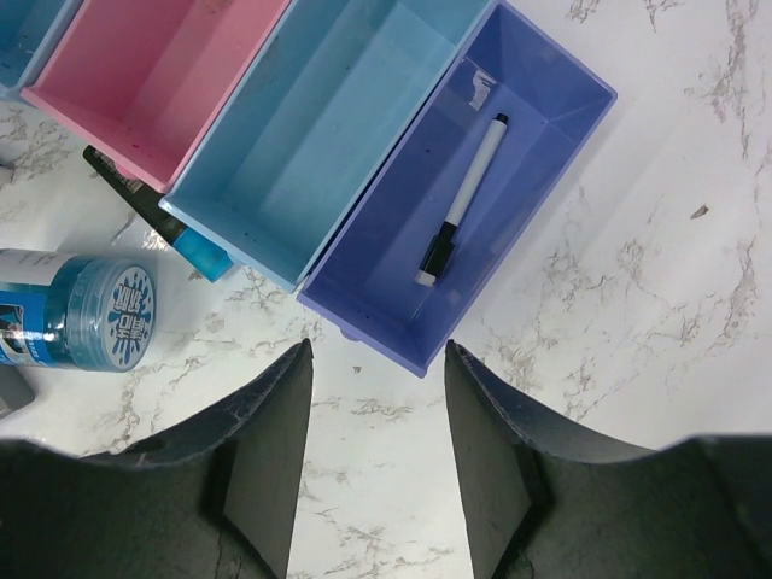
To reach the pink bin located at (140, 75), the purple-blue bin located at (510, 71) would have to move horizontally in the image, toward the left.
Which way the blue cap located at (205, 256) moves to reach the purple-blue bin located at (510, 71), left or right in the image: right.
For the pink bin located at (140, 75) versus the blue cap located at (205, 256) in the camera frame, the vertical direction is up.
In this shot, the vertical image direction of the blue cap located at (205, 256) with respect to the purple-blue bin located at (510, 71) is down.
